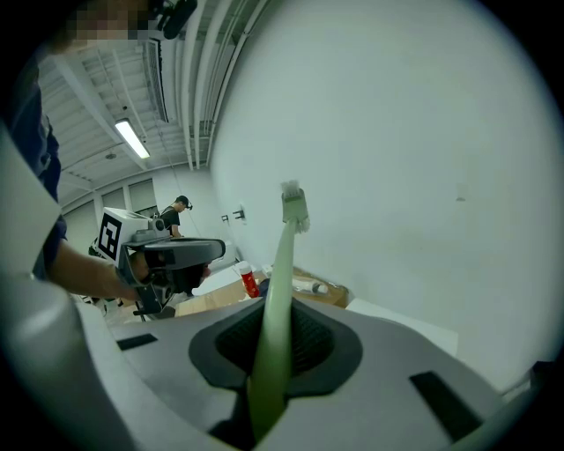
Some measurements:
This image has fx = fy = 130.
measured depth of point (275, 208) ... 88.6 centimetres.
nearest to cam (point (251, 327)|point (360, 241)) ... Point (251, 327).
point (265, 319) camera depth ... 8.6 centimetres.
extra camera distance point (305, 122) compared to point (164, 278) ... 32.9 centimetres.
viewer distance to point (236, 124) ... 104.3 centimetres.
